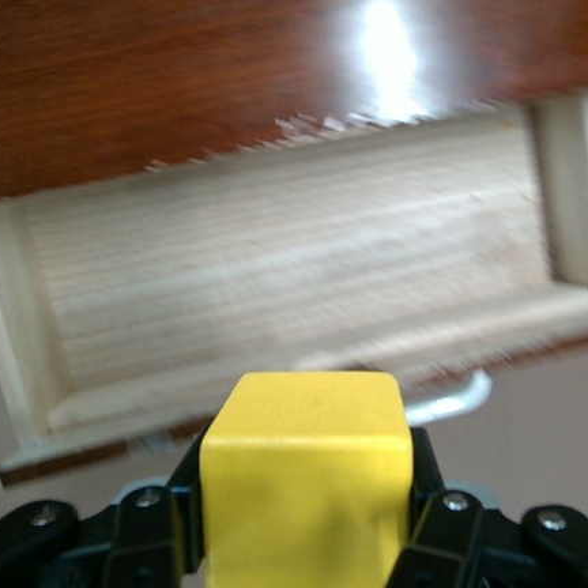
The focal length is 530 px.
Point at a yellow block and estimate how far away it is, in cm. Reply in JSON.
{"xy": [309, 451], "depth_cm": 12.6}
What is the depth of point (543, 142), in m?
0.323
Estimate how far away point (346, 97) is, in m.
0.223
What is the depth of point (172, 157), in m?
0.216
